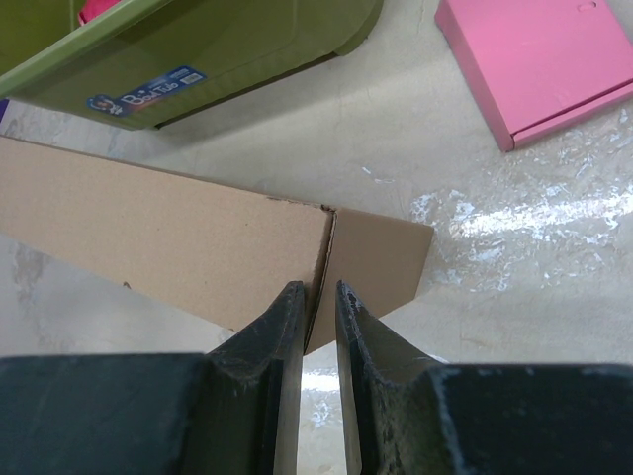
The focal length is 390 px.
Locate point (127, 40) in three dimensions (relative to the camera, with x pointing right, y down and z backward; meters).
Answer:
(-0.137, -0.141, -0.267)

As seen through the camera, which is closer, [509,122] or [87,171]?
[87,171]

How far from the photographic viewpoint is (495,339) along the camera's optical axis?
284 mm

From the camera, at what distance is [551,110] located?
0.25 metres

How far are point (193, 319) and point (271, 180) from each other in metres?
0.17

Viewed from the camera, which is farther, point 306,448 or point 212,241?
point 306,448

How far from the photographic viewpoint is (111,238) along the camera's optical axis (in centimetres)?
19.9

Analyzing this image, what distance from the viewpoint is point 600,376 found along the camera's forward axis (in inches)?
1.28

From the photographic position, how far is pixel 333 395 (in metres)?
0.34

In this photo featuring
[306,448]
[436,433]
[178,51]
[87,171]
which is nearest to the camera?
[436,433]

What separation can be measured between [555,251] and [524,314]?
0.160ft

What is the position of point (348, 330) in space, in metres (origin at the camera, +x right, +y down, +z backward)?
(0.006, 0.022, -0.097)

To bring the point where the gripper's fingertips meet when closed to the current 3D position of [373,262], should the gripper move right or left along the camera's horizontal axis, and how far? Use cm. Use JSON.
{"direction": "right", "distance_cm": 2.6}

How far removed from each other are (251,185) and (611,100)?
0.967ft

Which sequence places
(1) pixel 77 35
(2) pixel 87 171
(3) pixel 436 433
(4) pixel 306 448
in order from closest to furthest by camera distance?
(3) pixel 436 433 < (2) pixel 87 171 < (1) pixel 77 35 < (4) pixel 306 448

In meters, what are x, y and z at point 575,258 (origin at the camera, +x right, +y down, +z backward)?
(0.172, 0.010, -0.264)

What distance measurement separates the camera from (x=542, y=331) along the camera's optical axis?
270 mm

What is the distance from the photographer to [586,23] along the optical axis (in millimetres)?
246

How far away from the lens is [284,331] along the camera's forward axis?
3.73 inches

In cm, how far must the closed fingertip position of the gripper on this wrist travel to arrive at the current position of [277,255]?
2.2

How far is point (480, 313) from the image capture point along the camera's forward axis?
0.948ft

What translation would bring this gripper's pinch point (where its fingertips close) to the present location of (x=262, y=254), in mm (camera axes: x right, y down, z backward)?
(-24, -13, -8)

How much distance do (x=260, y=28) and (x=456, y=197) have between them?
0.19 metres

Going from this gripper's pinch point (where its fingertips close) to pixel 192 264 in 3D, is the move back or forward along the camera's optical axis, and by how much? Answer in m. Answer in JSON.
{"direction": "forward", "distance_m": 0.024}

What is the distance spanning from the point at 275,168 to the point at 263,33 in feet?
0.41

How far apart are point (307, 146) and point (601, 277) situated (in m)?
0.25
